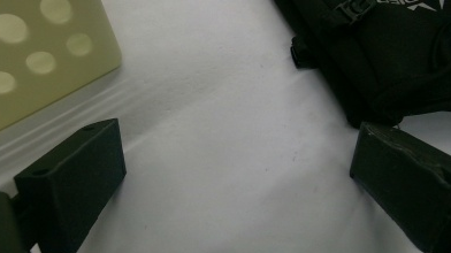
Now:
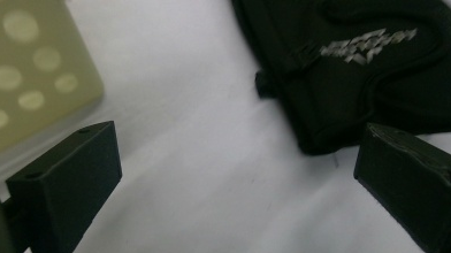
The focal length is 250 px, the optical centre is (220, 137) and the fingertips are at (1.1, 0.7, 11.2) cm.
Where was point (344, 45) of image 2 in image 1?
out of view
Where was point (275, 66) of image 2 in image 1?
[317, 25]
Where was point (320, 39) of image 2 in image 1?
out of view
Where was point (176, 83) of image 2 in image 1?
[201, 54]
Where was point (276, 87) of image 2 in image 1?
[318, 51]
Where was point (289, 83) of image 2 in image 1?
[334, 43]
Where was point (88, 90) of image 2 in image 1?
[104, 59]
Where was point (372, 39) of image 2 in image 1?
out of view
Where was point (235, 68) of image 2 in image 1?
[267, 37]
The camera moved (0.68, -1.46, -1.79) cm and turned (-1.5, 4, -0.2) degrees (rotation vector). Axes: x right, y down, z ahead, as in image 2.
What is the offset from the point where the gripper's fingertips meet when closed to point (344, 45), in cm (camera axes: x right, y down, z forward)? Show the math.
Match in image 1: out of view, so can't triangulate
Estimated depth ≈ 11.4 cm
Right of the camera = (x - centre x) × depth / focal length = (344 - 220) × 11.4 / 250 = 5.7 cm
Down from the camera = (y - centre y) × depth / focal length = (45 - 137) × 11.4 / 250 = -4.2 cm
Offset = (right, down, depth) - fingertips = (5.7, -4.2, 11.4) - (1.1, 0.7, 11.2) = (4.6, -4.9, 0.2) cm
Is that point where the fingertips would close? no
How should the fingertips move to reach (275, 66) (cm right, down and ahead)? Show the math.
Match in image 1: (317, 25)
Lens distortion: small
Without the rotation = (317, 25) rotated by (1.5, -4, 0.2) degrees = (299, 20)
Shift in y = 20 - 66 = -46 px
Pixels from centre = 20 - 137 = -117 px
Depth = (focal length × move down - pixels from centre × move ahead) / shift = (250 × (-1.46) - (-117) × (-1.79)) / (-46) = (-365 - 209.43) / (-46) = -574.43 / (-46) = 12.5 cm
Right of the camera = (x - centre x) × depth / focal length = (275 - 220) × 12.5 / 250 = 2.8 cm
Down from the camera = (y - centre y) × depth / focal length = (66 - 137) × 12.5 / 250 = -3.5 cm
Offset = (right, down, depth) - fingertips = (2.8, -3.5, 12.5) - (1.1, 0.7, 11.2) = (1.7, -4.2, 1.3) cm
Is that point where the fingertips would close? no
